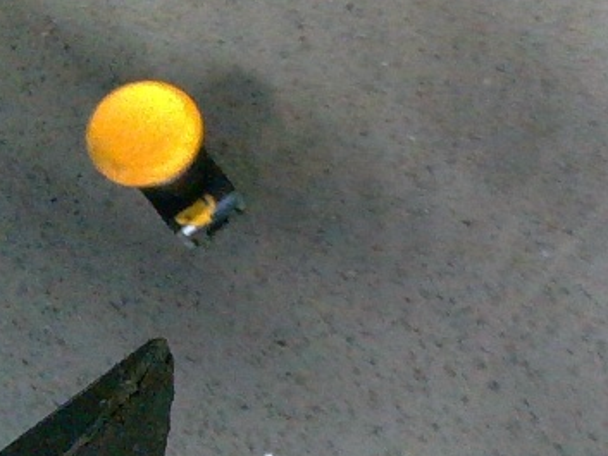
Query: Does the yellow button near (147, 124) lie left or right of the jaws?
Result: left
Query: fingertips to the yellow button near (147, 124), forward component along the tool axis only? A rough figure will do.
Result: 0.13 metres
